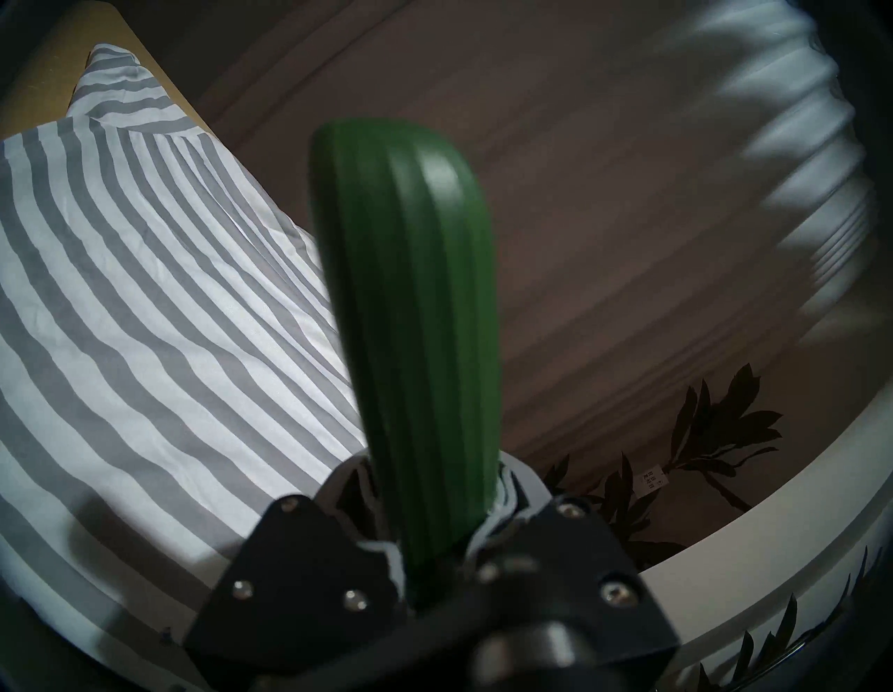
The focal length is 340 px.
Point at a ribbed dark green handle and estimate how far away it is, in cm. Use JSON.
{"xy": [404, 239], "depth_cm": 5.5}
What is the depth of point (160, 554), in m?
0.113
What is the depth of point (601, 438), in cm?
140.2
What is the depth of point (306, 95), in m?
0.783
